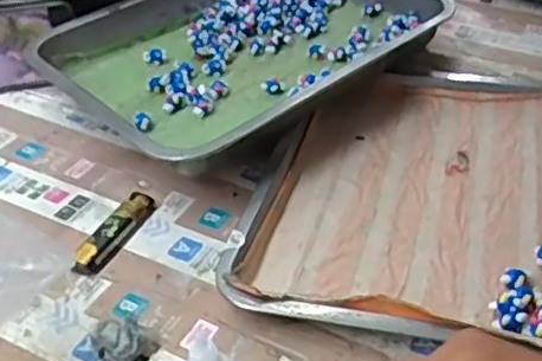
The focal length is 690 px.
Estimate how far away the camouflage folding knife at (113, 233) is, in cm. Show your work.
Opposite edges: (149, 196), (75, 272)
Actual span across the line of sight ~ 7.9 cm
Apparent span = sqrt((149 - 75)**2 + (272 - 196)**2) = 106 px
Distance = focal length * actual span / apparent span = 690 * 7.9 / 106 = 51.4 cm
